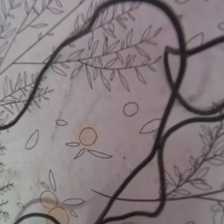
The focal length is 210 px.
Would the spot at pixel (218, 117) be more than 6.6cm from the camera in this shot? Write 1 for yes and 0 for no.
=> 1
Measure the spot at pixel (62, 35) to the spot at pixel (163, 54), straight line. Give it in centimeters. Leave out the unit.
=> 4.6
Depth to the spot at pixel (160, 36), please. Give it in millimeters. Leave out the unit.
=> 92
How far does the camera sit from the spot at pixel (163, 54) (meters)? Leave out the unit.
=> 0.092
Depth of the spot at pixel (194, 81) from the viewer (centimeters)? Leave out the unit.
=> 9.0
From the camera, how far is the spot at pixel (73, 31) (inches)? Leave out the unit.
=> 3.9
